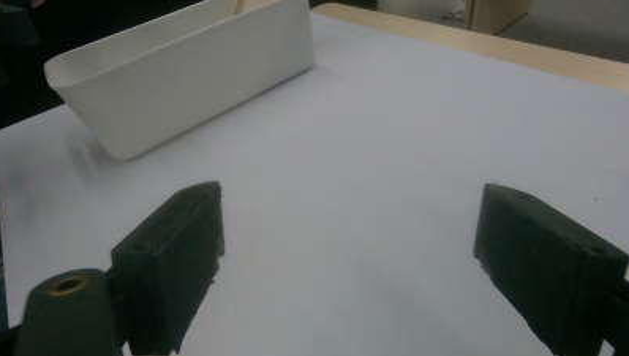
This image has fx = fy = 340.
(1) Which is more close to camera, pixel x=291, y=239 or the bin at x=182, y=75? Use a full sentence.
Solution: Between pixel x=291, y=239 and the bin at x=182, y=75, the one that comes first in depth is pixel x=291, y=239.
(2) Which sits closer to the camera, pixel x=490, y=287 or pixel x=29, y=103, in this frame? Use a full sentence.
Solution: Out of pixel x=490, y=287 and pixel x=29, y=103, closest to the camera is pixel x=490, y=287.
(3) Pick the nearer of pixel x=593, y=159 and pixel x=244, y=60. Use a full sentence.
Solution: Of pixel x=593, y=159 and pixel x=244, y=60, nearest the camera position is pixel x=593, y=159.
